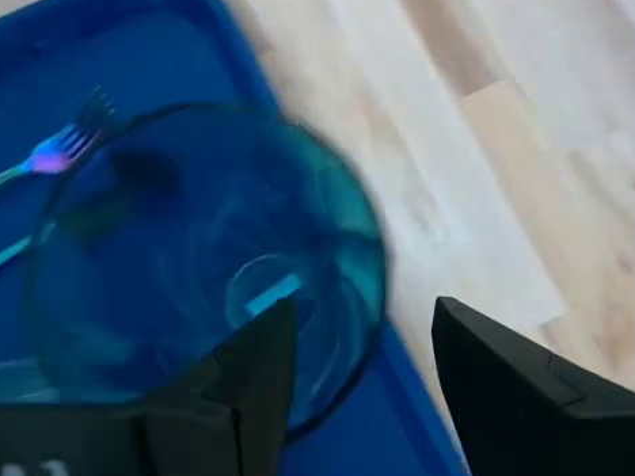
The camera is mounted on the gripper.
- Guess how far point (460, 72) is from the lens.
- roughly 28.6 centimetres
- So how far away from us is point (23, 275) in this picture?
- roughly 27.0 centimetres
- What's the range from the camera to point (525, 76)?
- roughly 28.4 centimetres
- I need to know which is nearer the camera, point (388, 376) or point (504, 67).
- point (388, 376)
- Give the depth of point (478, 308) relative to the camera.
- roughly 25.9 centimetres
- Along the viewing direction, how far away is point (506, 296)?
- roughly 26.0 centimetres
- Next, the distance between point (506, 296) and point (525, 76).
- roughly 14.3 centimetres
- Let me check the distance from point (478, 308) to point (388, 376).
- roughly 6.7 centimetres
